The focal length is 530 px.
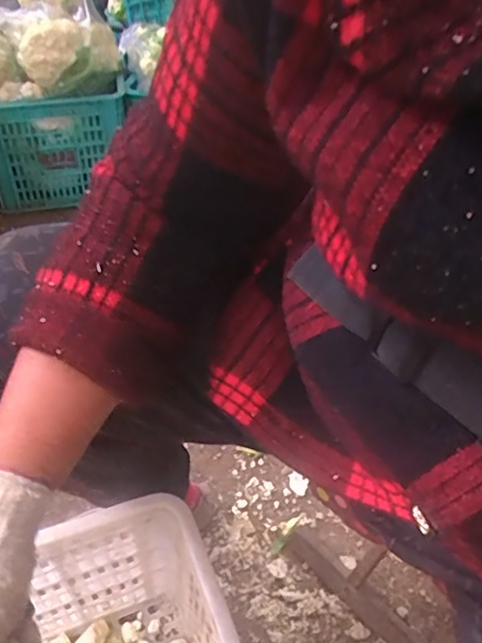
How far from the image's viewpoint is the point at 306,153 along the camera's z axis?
0.632 ft

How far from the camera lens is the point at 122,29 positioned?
1194 mm

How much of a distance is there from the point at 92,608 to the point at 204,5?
640 millimetres

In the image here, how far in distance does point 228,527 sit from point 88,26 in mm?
1056

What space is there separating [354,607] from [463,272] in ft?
2.175

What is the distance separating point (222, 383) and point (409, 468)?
0.490ft

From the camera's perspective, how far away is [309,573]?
2.377 feet

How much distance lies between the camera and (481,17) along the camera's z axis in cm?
15.4

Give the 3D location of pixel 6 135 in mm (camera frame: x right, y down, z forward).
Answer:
(-513, -406, 1122)

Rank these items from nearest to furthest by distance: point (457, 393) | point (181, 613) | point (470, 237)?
point (470, 237) → point (457, 393) → point (181, 613)

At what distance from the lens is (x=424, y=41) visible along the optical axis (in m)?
0.162

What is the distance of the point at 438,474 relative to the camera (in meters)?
0.238

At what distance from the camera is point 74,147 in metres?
1.213

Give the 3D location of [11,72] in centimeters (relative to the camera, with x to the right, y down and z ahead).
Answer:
(-49.1, -53.2, 110.1)

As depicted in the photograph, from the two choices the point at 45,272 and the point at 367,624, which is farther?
the point at 367,624

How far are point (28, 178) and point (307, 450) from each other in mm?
1060

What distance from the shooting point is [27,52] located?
3.526ft

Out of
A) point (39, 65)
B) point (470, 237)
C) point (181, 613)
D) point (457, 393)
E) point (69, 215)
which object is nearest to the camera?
point (470, 237)

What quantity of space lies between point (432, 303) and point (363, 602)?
63.3 centimetres

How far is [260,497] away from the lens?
31.25 inches

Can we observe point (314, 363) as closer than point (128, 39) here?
Yes

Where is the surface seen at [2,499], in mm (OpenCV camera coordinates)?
(-121, 90, 257)

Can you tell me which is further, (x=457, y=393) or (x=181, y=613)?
(x=181, y=613)
